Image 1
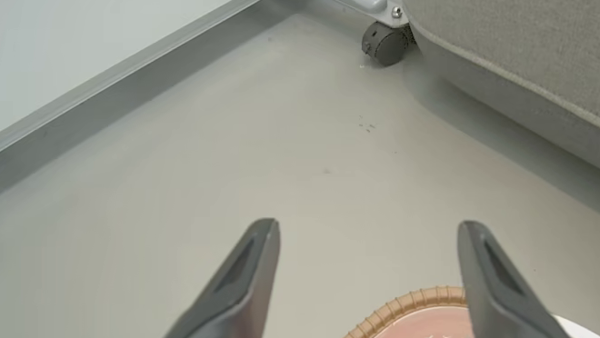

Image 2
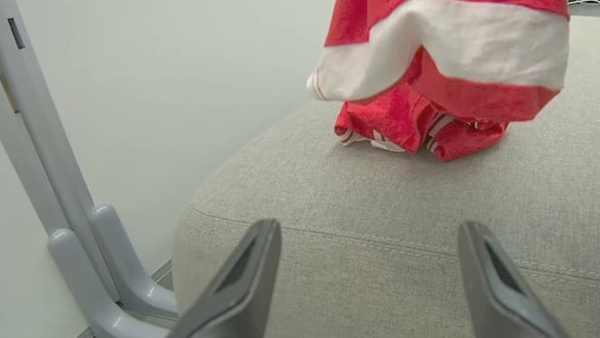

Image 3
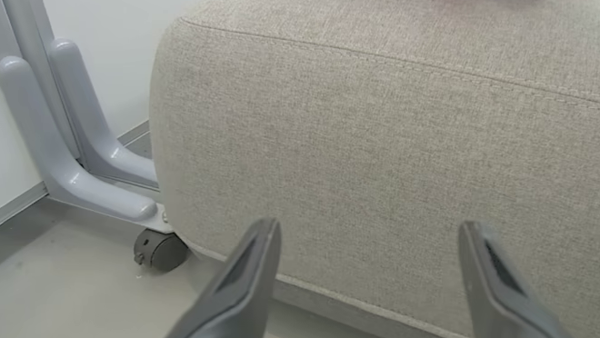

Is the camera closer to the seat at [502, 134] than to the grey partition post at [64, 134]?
Yes

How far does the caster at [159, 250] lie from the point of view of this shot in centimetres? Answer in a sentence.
From the viewpoint of this photo, the caster at [159, 250] is 53.7 cm away.

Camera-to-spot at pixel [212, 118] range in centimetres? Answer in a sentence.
The spot at pixel [212, 118] sits 35.1 cm from the camera.

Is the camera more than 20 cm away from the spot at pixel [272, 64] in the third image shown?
Yes

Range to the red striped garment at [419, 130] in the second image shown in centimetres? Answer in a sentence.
Along the camera's viewing axis, the red striped garment at [419, 130] in the second image shown is 37.6 cm out.

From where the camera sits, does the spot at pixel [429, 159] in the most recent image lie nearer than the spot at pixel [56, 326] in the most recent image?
Yes

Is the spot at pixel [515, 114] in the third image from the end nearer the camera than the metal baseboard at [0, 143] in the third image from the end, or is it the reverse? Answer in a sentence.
Out of the spot at pixel [515, 114] in the third image from the end and the metal baseboard at [0, 143] in the third image from the end, closest to the camera is the spot at pixel [515, 114] in the third image from the end.

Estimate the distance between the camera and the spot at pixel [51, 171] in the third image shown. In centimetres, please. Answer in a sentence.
Along the camera's viewing axis, the spot at pixel [51, 171] in the third image shown is 57.1 cm out.

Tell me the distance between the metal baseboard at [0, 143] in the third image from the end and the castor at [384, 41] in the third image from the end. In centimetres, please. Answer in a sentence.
The castor at [384, 41] in the third image from the end lies at a distance from the metal baseboard at [0, 143] in the third image from the end of about 44.9 cm.

